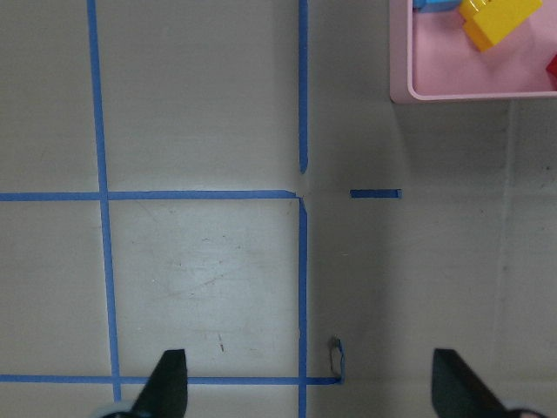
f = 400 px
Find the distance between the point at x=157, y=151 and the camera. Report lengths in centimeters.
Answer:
48.0 centimeters
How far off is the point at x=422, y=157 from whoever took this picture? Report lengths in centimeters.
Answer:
47.3 centimeters
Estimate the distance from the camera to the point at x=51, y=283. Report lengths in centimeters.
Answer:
50.5 centimeters
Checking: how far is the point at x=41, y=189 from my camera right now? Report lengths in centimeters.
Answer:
48.8 centimeters
